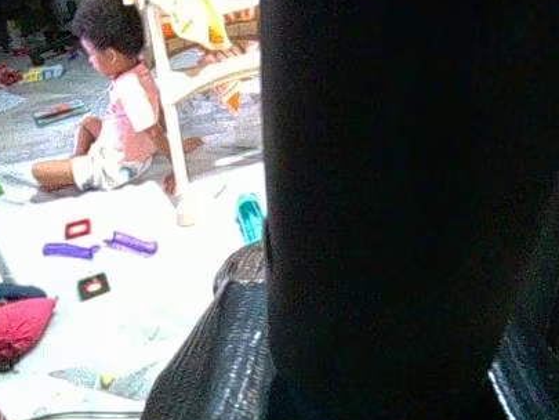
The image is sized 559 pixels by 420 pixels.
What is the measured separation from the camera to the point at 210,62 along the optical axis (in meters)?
1.530

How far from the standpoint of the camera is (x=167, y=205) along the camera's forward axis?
1625 mm

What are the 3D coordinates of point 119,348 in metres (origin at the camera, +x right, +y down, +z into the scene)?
(-0.342, 0.296, 1.197)

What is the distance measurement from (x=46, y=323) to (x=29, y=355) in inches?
3.07

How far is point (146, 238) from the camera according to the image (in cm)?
150.7

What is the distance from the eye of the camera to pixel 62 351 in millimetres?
1211

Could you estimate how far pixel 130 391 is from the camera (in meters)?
1.101

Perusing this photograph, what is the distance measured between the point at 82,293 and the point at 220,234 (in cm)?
37.1

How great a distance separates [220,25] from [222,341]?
4.899 feet

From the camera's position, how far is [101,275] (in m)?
1.401

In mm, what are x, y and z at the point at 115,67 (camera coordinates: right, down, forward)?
(-466, -406, 1616)

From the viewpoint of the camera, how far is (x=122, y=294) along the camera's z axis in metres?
1.335

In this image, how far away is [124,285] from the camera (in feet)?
4.465

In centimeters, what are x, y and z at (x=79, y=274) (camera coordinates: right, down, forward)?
(-50.3, 16.1, 141.7)

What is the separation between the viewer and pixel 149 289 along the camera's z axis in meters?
1.340

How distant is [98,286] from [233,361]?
1386mm
